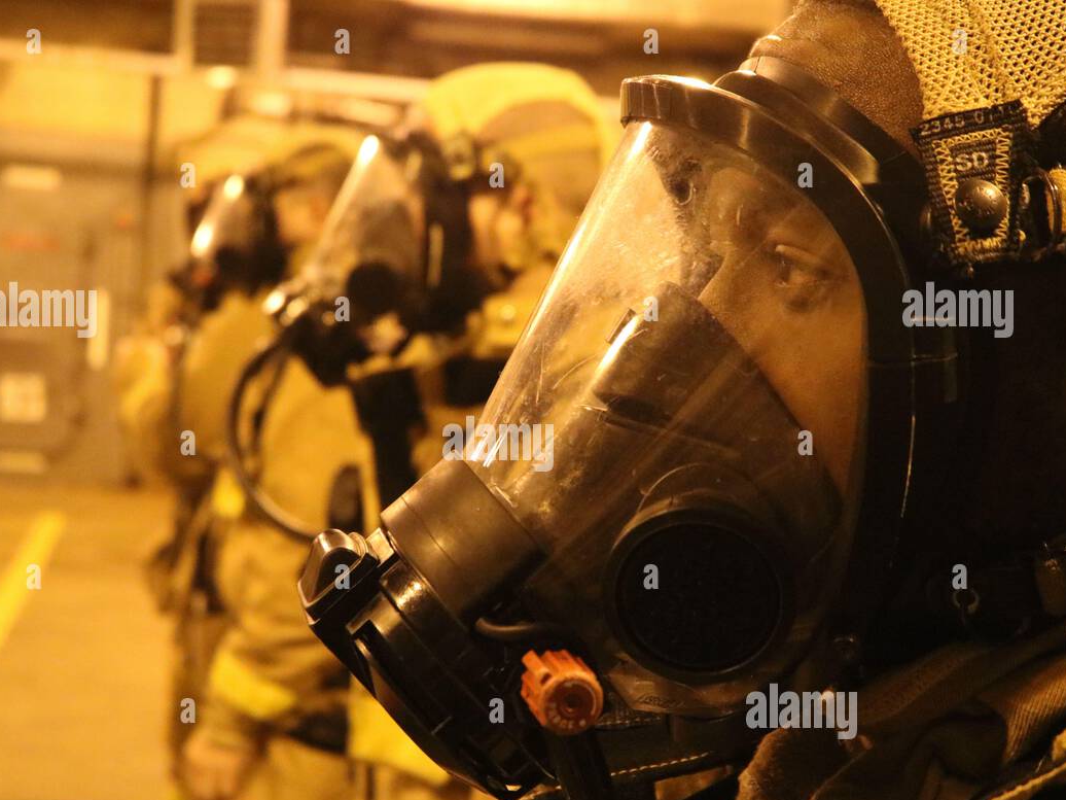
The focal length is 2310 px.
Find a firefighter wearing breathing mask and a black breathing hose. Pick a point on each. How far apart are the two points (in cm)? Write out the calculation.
Firefighter wearing breathing mask: at (400, 400), depth ~ 348.5 cm
Black breathing hose: at (235, 441), depth ~ 345.6 cm
Gap across the image ~ 25.5 cm
Depth gap = 348.5 - 345.6 = 2.9 cm
Total distance = sqrt(gap across the image**2 + depth gap**2) = sqrt(25.5**2 + 2.9**2) = 25.7 cm
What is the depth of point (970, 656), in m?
2.21
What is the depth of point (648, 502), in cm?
219.2
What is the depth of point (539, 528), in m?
2.21
